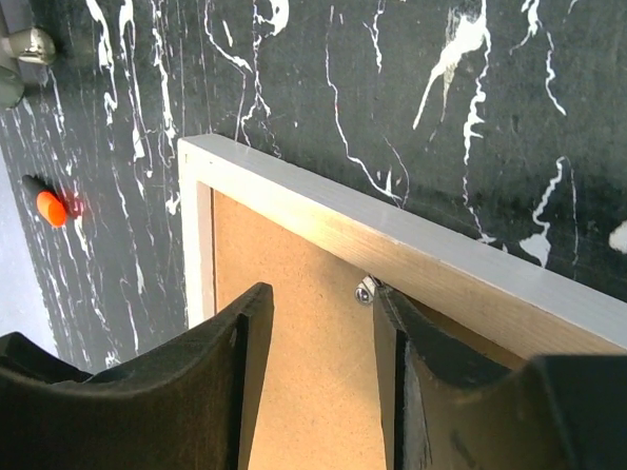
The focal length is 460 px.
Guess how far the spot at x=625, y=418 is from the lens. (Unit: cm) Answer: 3.0 cm
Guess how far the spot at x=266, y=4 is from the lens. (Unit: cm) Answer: 17.4 cm
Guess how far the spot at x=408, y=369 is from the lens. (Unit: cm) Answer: 8.3 cm
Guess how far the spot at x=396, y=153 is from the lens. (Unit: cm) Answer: 14.6 cm
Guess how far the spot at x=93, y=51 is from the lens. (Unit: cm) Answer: 30.7 cm
